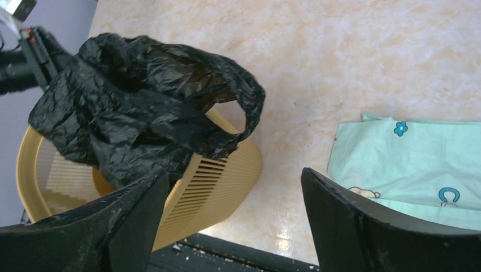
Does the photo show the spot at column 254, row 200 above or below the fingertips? below
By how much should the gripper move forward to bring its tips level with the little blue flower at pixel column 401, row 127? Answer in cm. 19.7
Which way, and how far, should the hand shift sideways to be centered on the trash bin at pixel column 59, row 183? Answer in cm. left 26.6
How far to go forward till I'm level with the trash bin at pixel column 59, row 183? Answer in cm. 10.0
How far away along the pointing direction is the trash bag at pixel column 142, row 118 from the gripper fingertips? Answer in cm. 6.5
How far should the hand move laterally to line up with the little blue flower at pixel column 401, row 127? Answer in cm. right 27.6
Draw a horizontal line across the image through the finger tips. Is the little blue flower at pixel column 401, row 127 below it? no
